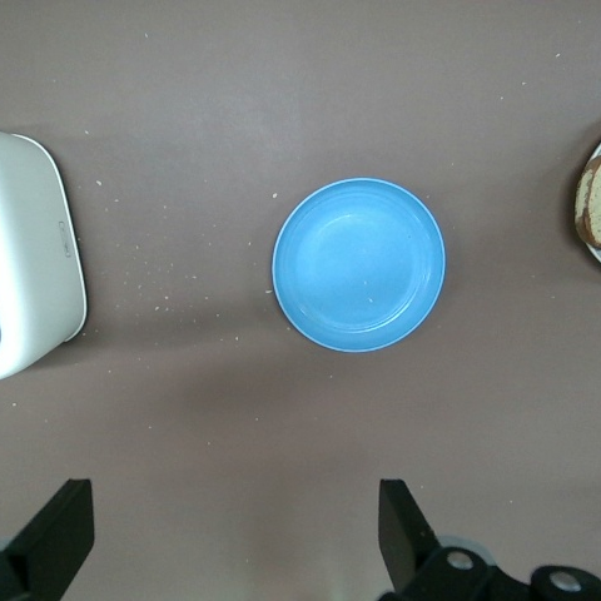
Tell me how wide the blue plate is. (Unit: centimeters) 19.8
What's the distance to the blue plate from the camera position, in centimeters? 56.3
